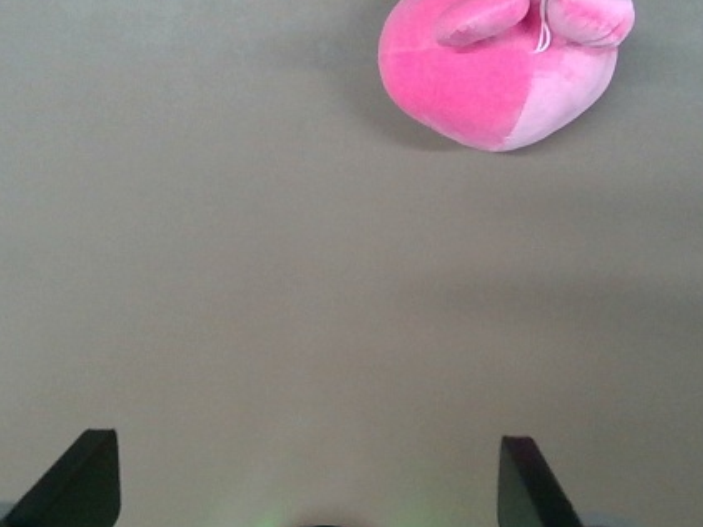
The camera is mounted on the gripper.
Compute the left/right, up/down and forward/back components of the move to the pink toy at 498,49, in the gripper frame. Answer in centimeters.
11.1 centimeters right; 16.1 centimeters up; 28.7 centimeters forward.
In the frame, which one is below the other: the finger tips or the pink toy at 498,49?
The finger tips.
